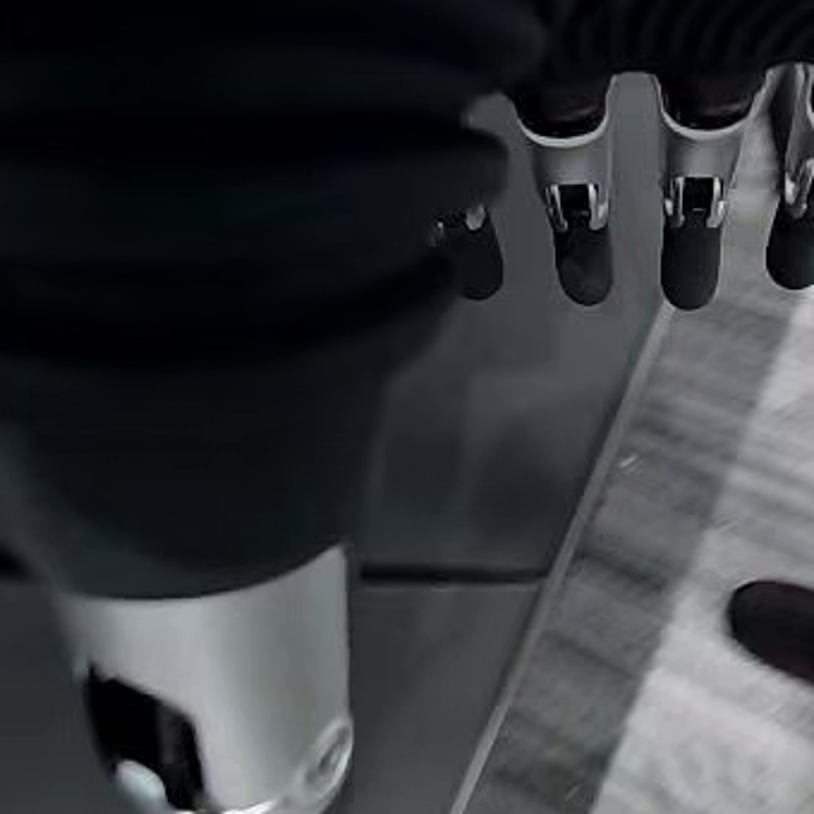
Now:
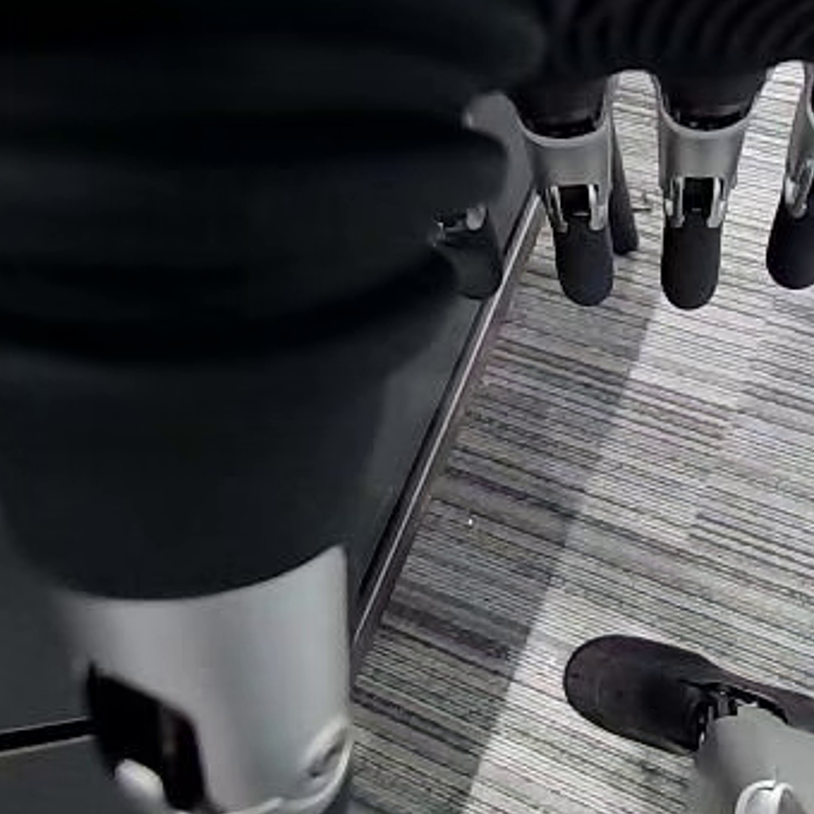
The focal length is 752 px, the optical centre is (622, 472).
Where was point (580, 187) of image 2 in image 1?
on the gripper
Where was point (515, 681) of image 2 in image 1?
[671, 618]
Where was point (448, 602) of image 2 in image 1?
[602, 540]
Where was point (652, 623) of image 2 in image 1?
out of view
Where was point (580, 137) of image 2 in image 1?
on the gripper
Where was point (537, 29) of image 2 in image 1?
on the gripper
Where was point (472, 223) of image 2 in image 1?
on the gripper
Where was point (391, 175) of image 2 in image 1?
on the gripper
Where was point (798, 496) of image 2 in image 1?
out of view
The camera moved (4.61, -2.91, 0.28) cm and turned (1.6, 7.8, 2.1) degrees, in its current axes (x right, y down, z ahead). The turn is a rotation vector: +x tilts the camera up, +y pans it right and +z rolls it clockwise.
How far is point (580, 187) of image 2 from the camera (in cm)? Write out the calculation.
Same point in image 1: it moves with the camera, so can't triangulate
Depth by eye ≈ 16.2 cm
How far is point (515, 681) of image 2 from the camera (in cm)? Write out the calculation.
Same point in image 1: (671, 618)
Lens distortion: small
With the camera's turn undone = (671, 618) rotated by (-1.6, -7.8, -2.1) degrees = (574, 640)
Parallax in x = 574 - 515 = 59 px
Pixels from centre = 574 - 622 = -48 px
Depth = (focal length × move right - pixels from centre × move ahead) / parallax = (752 × 4.61 - (-48) × 0.28) / 59 = (3466.72 - (-13.44)) / 59 = 3480.16 / 59 = 59.0 cm
